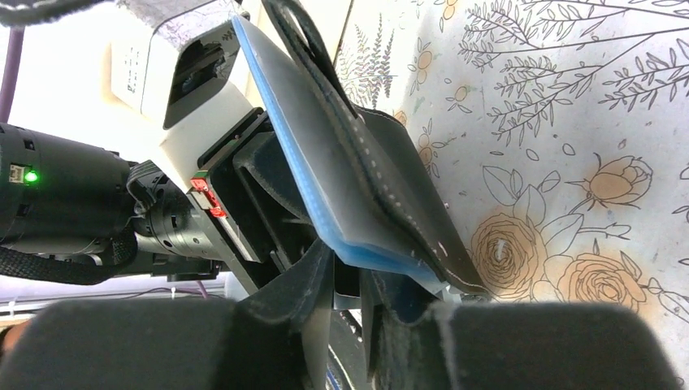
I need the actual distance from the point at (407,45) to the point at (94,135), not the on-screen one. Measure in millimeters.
~624 millimeters.
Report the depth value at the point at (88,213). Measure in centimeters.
~16.3 centimeters.
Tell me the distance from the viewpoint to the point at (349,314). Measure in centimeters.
~28.9 centimeters.
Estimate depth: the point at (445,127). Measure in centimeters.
~20.0 centimeters.
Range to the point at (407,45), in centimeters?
~23.6 centimeters.
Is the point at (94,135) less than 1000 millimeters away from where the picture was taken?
Yes.
